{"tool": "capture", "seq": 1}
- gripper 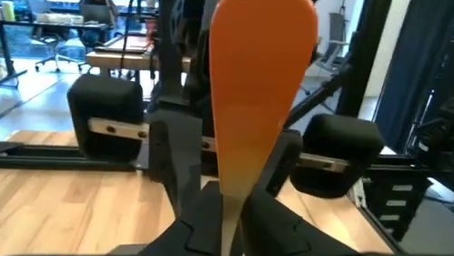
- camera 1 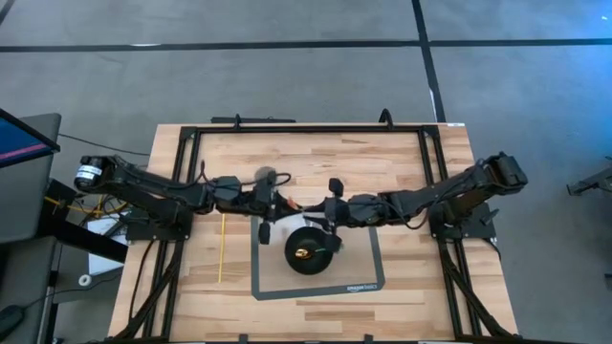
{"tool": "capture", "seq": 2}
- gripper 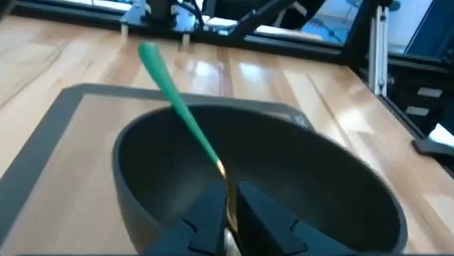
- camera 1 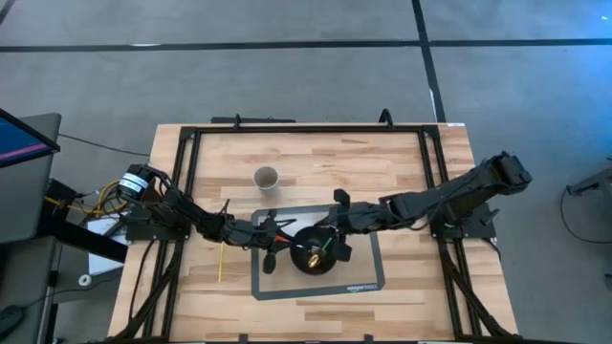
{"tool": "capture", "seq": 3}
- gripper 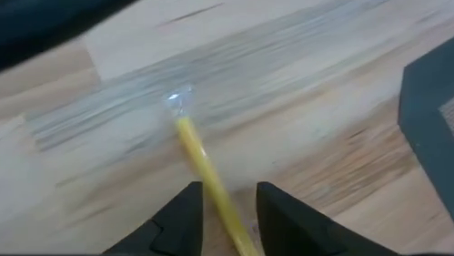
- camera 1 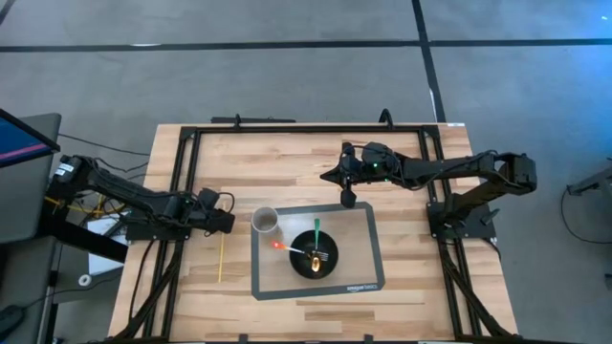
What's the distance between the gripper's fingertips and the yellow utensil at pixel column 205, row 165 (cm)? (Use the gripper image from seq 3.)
2.0 cm
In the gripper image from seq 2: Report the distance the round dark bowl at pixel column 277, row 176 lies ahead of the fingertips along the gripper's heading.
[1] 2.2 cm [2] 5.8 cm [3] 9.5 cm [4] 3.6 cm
3
